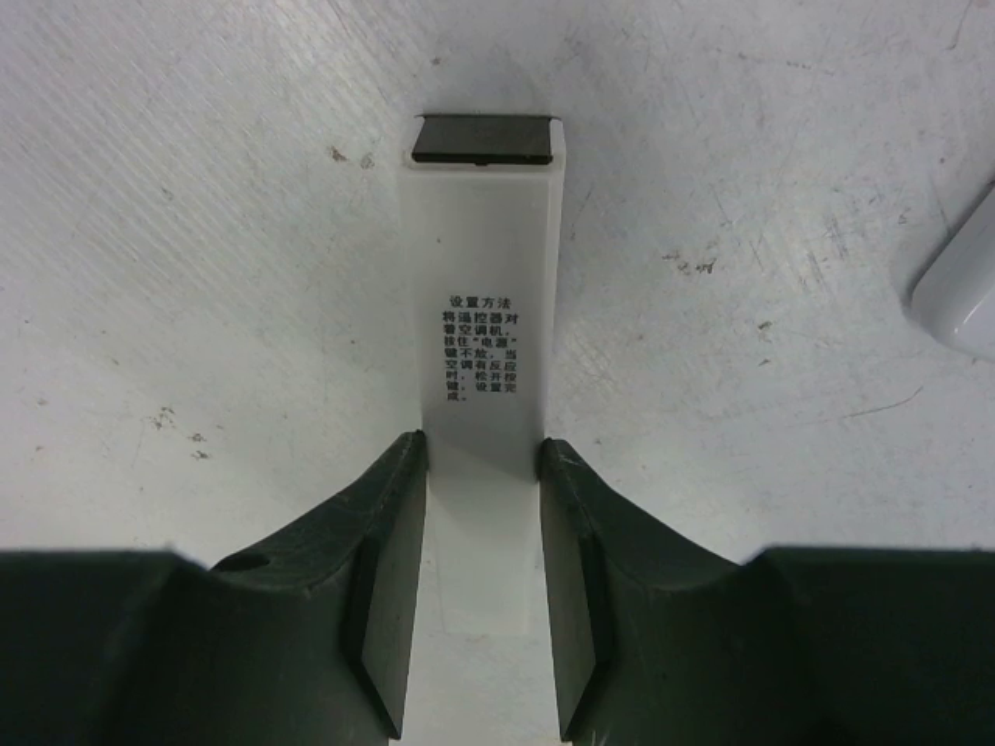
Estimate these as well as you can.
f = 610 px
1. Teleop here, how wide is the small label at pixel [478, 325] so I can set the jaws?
Best guess: 15mm.
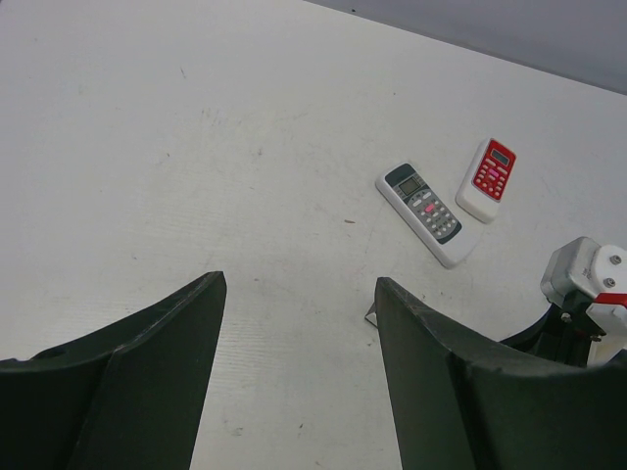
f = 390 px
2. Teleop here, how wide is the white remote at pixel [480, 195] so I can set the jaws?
Best guess: 52mm.
